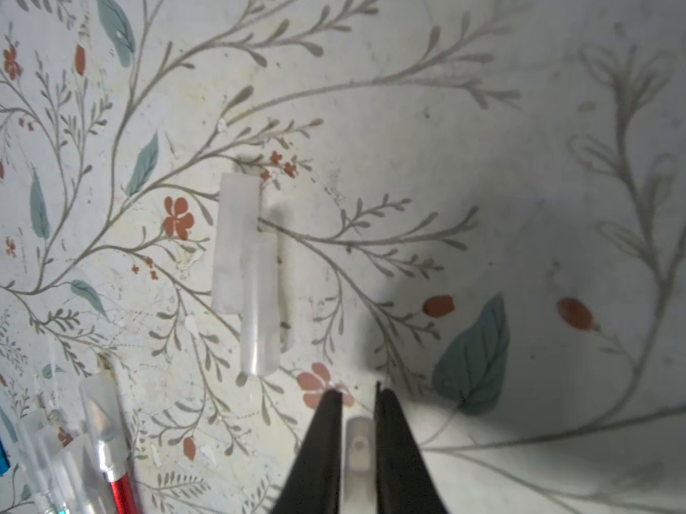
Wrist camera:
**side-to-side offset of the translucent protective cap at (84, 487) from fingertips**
Left: 13.8 cm.

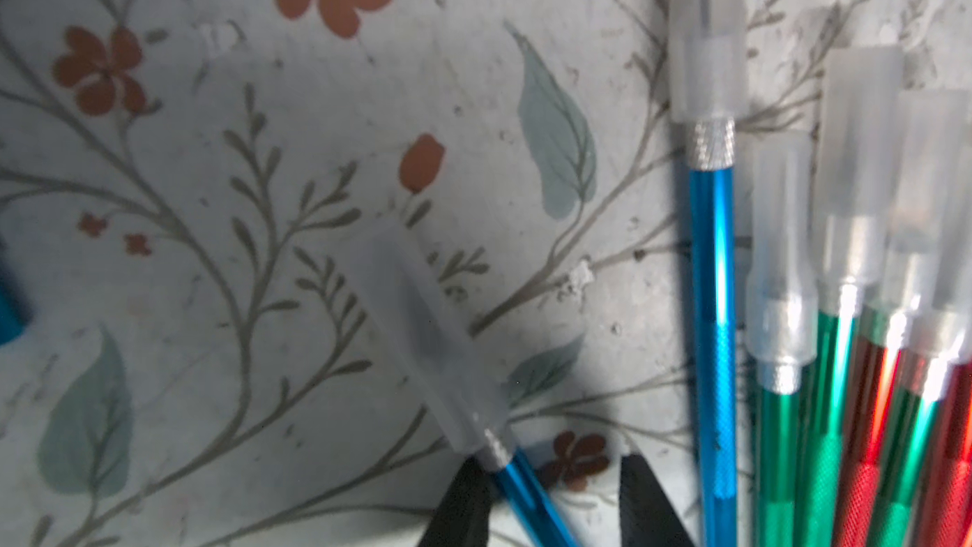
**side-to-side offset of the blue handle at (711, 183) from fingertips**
Right: 2.8 cm.

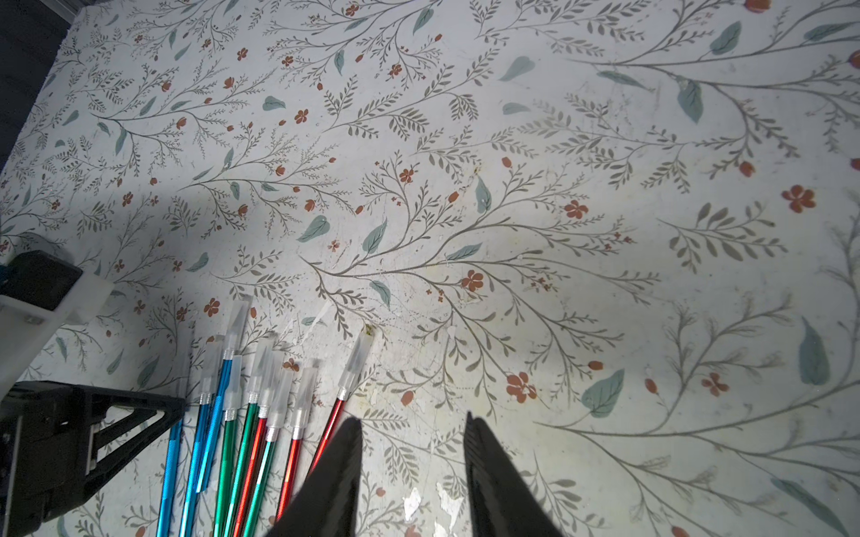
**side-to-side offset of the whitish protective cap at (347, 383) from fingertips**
Left: 5.2 cm.

